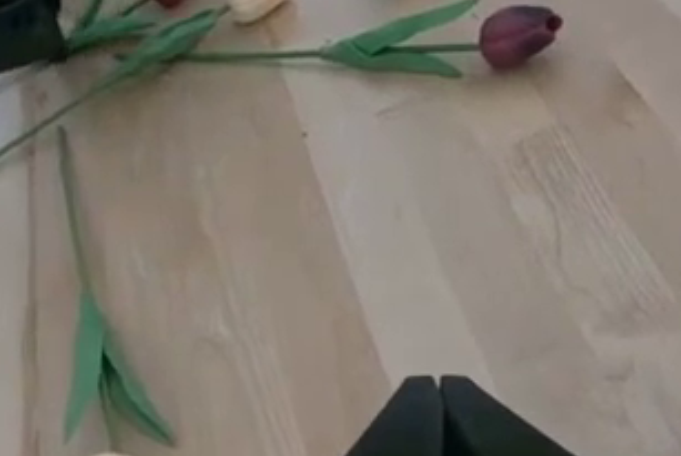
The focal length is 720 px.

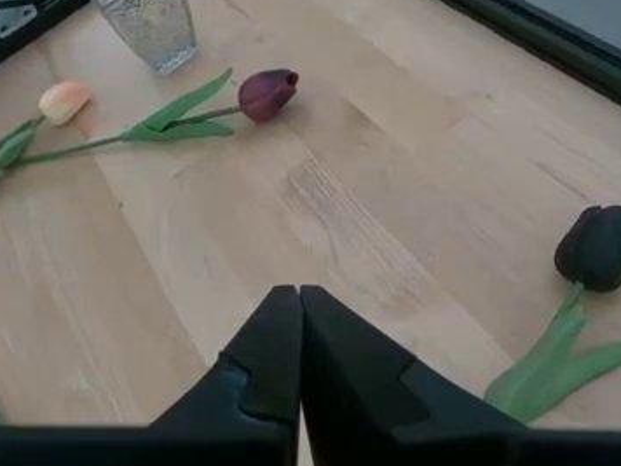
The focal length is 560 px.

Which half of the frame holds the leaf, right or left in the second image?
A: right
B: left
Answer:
B
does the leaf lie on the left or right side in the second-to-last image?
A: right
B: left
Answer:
B
